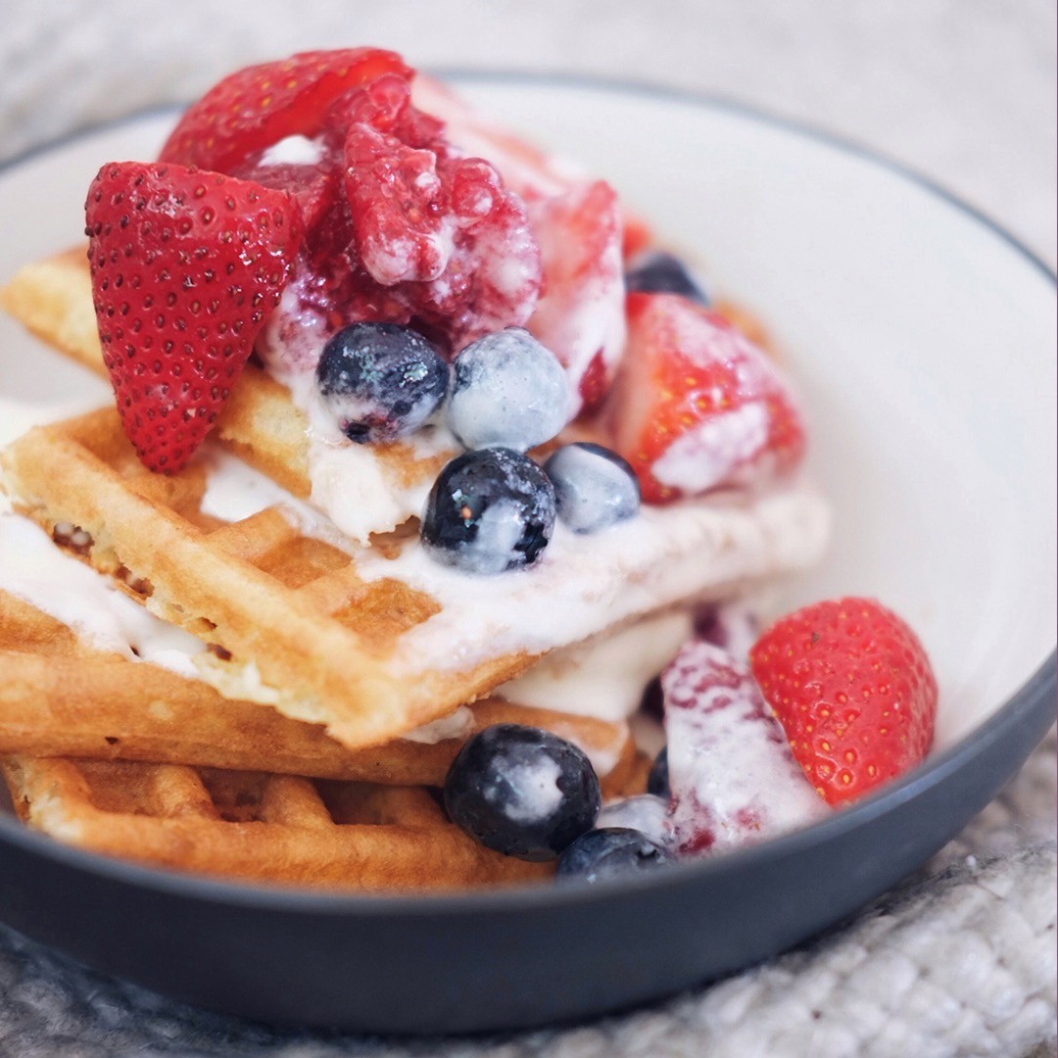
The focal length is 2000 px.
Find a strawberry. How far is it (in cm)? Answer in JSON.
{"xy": [182, 293], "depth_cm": 20.9}
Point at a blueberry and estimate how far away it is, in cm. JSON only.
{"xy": [521, 792], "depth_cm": 20.6}
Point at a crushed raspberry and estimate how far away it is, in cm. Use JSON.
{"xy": [407, 226], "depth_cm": 21.1}
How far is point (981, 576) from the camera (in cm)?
25.7
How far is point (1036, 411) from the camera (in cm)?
26.2
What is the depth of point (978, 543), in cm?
26.2
